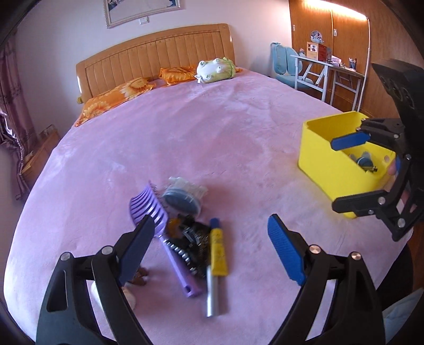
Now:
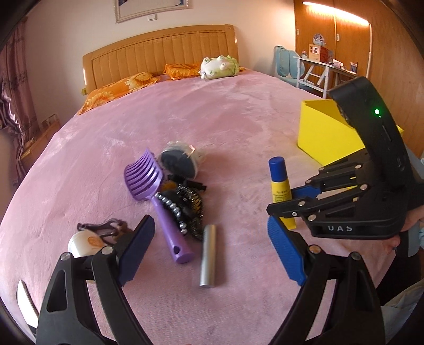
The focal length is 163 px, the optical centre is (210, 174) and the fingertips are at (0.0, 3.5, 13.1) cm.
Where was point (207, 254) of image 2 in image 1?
[211, 289]
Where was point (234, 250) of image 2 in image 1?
[236, 286]
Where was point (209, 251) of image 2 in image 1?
[212, 287]
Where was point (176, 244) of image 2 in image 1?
[187, 283]
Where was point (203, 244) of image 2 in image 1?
[208, 280]
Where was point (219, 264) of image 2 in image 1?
[222, 296]
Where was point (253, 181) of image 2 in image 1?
[253, 216]
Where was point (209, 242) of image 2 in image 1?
[212, 279]
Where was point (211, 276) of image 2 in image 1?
[215, 307]
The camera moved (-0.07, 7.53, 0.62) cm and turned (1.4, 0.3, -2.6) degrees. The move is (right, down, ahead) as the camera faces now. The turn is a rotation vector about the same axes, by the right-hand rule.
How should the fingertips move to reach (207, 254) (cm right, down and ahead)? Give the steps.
In image 1: (211, 289)
Lens distortion: too large to triangulate
Depth ≈ 17.7 cm
Right of the camera ≈ -0.4 cm
Down from the camera ≈ 9.6 cm
From the fingertips = (right, down, depth) − fingertips = (-0.4, 9.6, 17.7) − (0.0, 3.5, 13.1) = (-0.4, 6.1, 4.6) cm
Would the fingertips close on that exact spot? no
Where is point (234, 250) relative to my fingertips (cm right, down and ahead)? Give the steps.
In image 1: (236, 286)
Lens distortion: too large to triangulate
Depth ≈ 18.4 cm
Right of the camera ≈ 3.0 cm
Down from the camera ≈ 9.4 cm
From the fingertips = (right, down, depth) − fingertips = (3.0, 9.4, 18.4) − (0.0, 3.5, 13.1) = (3.0, 5.9, 5.3) cm
Would the fingertips close on that exact spot? no
